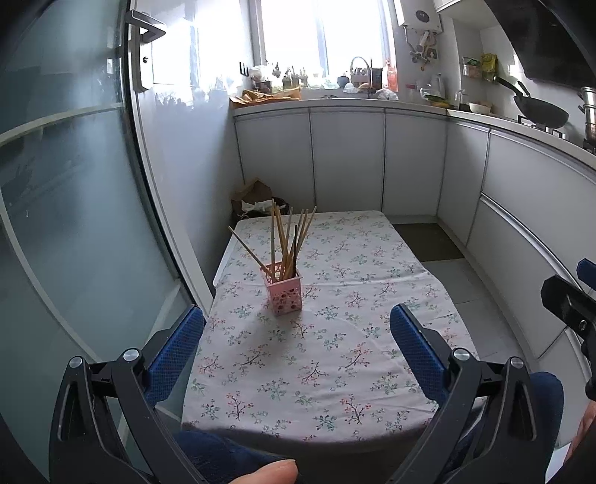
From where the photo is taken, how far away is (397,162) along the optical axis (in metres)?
1.150

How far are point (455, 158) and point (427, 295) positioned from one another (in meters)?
0.952

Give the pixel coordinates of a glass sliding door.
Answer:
[75, 223]

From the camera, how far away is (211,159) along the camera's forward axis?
2.756ft

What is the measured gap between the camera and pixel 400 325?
9.6 centimetres

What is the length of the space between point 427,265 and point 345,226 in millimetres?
577

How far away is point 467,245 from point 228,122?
1.391 metres

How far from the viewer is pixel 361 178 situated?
1.216m

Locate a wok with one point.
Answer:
(540,112)

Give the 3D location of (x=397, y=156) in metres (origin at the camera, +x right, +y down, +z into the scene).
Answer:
(0.554, -0.486, 1.130)

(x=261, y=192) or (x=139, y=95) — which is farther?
(x=261, y=192)

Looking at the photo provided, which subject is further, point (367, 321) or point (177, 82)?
point (177, 82)

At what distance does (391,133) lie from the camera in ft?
3.483

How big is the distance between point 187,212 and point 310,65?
4.990 feet

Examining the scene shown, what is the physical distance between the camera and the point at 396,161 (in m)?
1.145

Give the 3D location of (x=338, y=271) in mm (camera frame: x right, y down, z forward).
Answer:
(111, 75, 628)

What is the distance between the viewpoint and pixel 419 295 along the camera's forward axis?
509 mm

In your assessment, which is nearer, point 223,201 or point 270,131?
point 223,201

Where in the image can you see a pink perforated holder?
(284, 289)

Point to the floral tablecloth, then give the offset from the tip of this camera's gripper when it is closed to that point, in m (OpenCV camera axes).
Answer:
[335, 335], offset (0.079, 0.157, 0.321)

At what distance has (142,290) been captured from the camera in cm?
32.3
